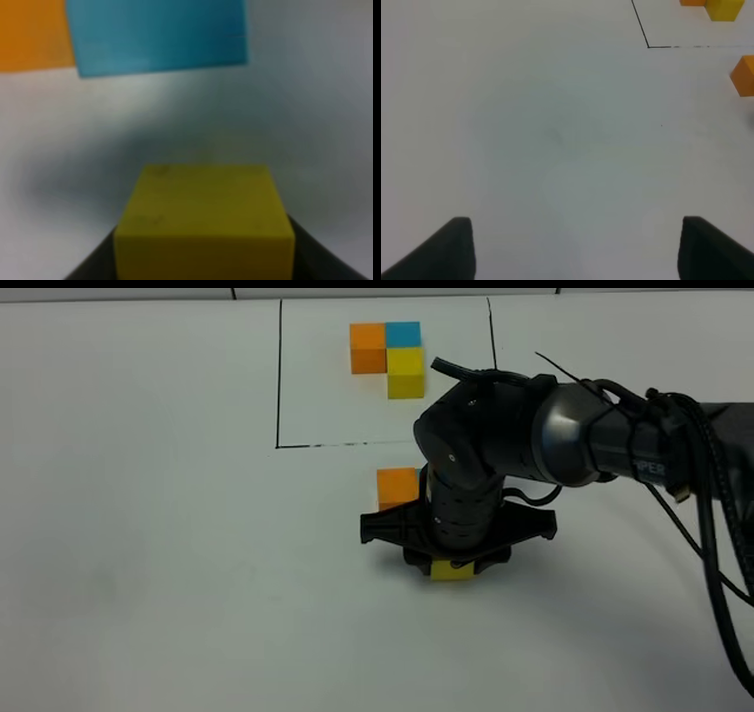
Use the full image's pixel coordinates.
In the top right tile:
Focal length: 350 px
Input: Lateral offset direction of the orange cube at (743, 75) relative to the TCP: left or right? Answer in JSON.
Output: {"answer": "right"}
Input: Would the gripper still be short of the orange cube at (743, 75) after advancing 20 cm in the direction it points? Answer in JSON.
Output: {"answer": true}
